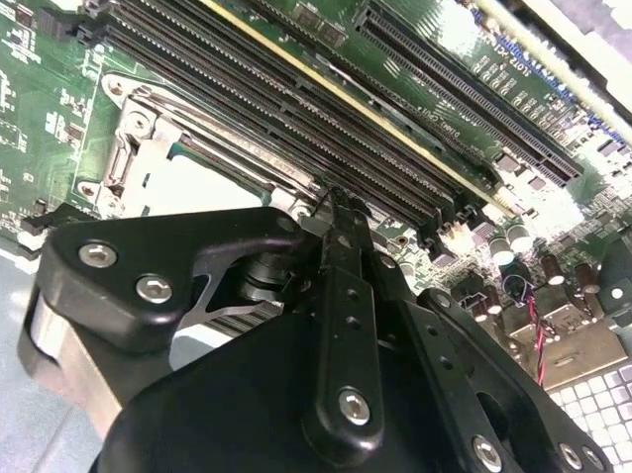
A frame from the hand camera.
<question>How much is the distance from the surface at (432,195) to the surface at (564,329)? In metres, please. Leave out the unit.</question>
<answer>0.09</answer>
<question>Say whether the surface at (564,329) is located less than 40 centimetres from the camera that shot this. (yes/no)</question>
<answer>Yes</answer>
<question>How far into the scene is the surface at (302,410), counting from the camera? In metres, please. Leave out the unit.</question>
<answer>0.06</answer>
